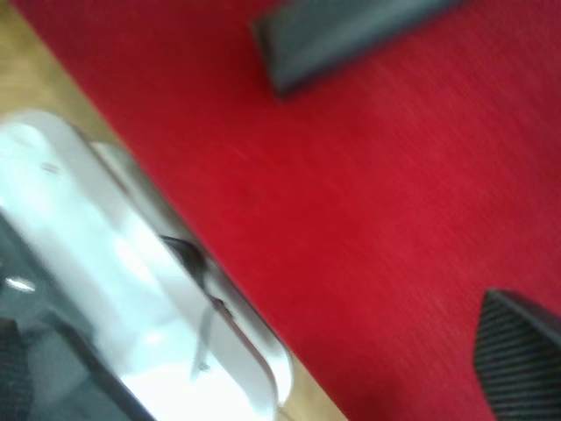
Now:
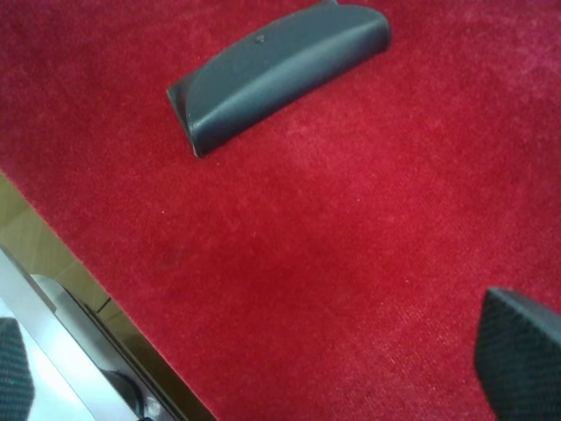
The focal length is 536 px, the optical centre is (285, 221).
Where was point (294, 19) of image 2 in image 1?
out of view
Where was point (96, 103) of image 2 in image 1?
[176, 29]
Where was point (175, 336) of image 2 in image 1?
[255, 273]
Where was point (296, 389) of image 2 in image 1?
[357, 328]
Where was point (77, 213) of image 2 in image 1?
[164, 150]
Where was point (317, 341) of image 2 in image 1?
[379, 289]
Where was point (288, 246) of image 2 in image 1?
[359, 198]
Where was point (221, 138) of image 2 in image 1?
[300, 82]
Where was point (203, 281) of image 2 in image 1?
[280, 226]
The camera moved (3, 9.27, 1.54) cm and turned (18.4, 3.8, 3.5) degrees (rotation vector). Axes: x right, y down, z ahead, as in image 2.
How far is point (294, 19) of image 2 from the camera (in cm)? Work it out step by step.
Same point in image 1: out of view, so can't triangulate
Estimated depth ≈ 42.4 cm
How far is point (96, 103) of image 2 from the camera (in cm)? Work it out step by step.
Same point in image 1: (176, 29)
Lens distortion: small
Corrected for the turn = (176, 29) rotated by (-18.4, -3.8, -3.5) degrees = (140, 215)
Shift in y = 215 − 103 = 112 px
Pixels from centre = 215 − 221 = -6 px
Depth = (focal length × move down − pixels from centre × move ahead) / shift = (536 × 9.27 − (-6) × 1.54) / 112 = (4968.72 − (-9.24)) / 112 = 4977.96 / 112 = 44.4 cm
